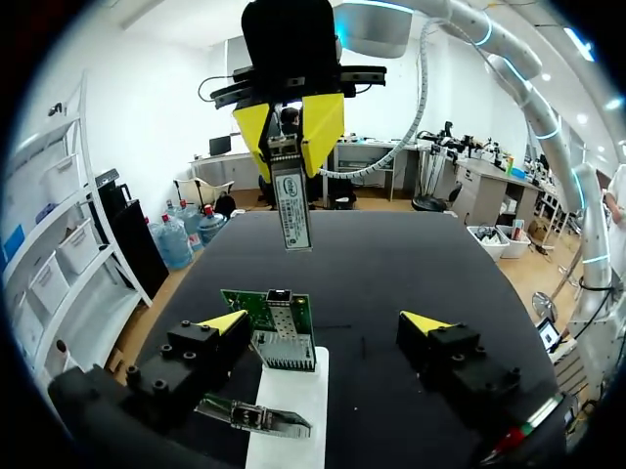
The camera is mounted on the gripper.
Question: Estimate depth: the network port seen at (280, 328).
(A) 30.6 cm
(B) 14.5 cm
(C) 6.9 cm
(D) 64.5 cm
Answer: B

Question: What depth does the camera see the white rack seen at (294, 390) at?
(A) 13.1 cm
(B) 18.7 cm
Answer: B

Question: how far the white rack seen at (294, 390) from the point at (400, 277)
(A) 25.9 cm
(B) 12.7 cm
(C) 52.9 cm
Answer: A

Question: Along the viewing direction, how far away is the point at (235, 195)?
(A) 144.9 cm
(B) 290.5 cm
Answer: B

Question: How far off is the point at (400, 277) from whoever took this picture?
(A) 35.0 cm
(B) 132.5 cm
(C) 68.1 cm
Answer: A

Question: Is the point at (426, 133) or the point at (221, 232) the nearer one?
(A) the point at (426, 133)
(B) the point at (221, 232)
Answer: B

Question: what is distance of the point at (415, 248) to the camera
(A) 42.0 cm
(B) 82.1 cm
(C) 21.5 cm
(D) 160.3 cm
Answer: A

